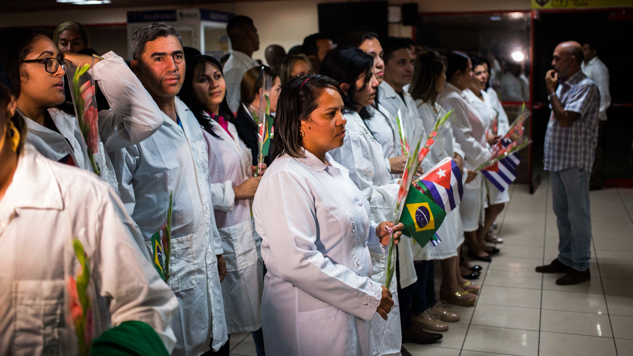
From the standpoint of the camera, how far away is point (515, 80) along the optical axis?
8203 millimetres

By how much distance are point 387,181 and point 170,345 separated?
1.81 metres

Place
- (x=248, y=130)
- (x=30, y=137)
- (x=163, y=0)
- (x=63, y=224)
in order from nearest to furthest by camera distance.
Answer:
(x=63, y=224), (x=30, y=137), (x=248, y=130), (x=163, y=0)

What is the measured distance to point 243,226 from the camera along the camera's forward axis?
2518mm

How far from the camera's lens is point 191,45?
8.13 m

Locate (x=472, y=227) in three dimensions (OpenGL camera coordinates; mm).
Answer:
(1330, -426, -4414)

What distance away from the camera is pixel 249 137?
2.77 metres

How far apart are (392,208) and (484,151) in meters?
1.95

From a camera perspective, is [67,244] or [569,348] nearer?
[67,244]

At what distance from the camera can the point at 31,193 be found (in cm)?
99

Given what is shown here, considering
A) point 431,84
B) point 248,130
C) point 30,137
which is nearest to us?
point 30,137

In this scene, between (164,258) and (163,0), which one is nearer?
(164,258)

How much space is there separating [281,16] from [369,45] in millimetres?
6228

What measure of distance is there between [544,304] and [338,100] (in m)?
2.72

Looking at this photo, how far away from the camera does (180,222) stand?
201cm

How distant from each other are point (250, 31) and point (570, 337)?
12.6ft

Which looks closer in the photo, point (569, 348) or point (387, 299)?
point (387, 299)

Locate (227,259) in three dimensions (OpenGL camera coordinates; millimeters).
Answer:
(-420, -382, -2445)

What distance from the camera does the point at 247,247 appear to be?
2.50 metres

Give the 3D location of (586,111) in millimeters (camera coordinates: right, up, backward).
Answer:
(2186, 536, -4195)

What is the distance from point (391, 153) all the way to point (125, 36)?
726cm

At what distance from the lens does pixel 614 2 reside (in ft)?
23.7

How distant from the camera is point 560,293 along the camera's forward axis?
3955 millimetres
